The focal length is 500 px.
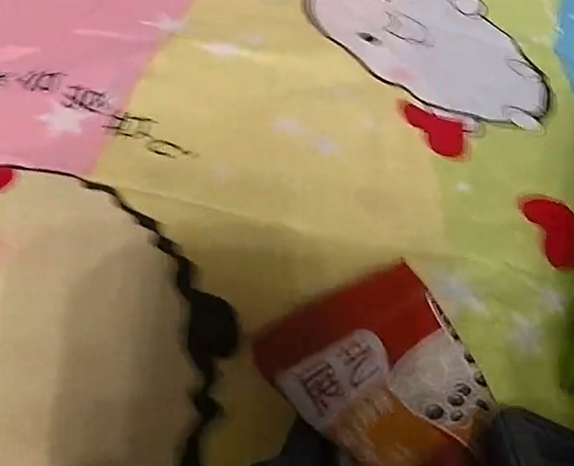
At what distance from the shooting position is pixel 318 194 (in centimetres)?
16.5

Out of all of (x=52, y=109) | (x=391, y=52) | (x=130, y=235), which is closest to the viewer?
(x=130, y=235)

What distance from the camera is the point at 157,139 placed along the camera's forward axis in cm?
16.1

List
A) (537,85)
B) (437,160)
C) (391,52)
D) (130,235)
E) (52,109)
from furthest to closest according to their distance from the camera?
1. (537,85)
2. (391,52)
3. (437,160)
4. (52,109)
5. (130,235)

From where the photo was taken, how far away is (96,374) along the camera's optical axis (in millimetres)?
109

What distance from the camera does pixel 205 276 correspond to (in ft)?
0.439

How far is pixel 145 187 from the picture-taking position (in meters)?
0.147

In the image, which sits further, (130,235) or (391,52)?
(391,52)

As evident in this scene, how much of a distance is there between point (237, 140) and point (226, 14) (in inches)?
3.55

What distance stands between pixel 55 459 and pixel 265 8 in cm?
21.8

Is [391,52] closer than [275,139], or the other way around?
[275,139]

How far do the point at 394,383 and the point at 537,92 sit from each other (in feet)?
0.787

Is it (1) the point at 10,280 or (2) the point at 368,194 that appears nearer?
(1) the point at 10,280

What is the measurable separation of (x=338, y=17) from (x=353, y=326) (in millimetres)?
191

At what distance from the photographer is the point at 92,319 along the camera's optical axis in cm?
11.7

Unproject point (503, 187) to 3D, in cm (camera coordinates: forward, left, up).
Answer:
(19.8, -9.2, 2.1)

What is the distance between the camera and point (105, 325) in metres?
0.117

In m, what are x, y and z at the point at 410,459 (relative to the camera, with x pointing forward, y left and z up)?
(0.101, -0.026, -0.052)

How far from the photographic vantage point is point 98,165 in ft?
0.484

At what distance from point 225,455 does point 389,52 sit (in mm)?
206

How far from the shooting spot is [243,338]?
0.415 feet

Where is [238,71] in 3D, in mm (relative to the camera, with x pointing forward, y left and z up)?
(194, 22, 65)

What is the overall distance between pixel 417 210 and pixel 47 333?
12.9cm
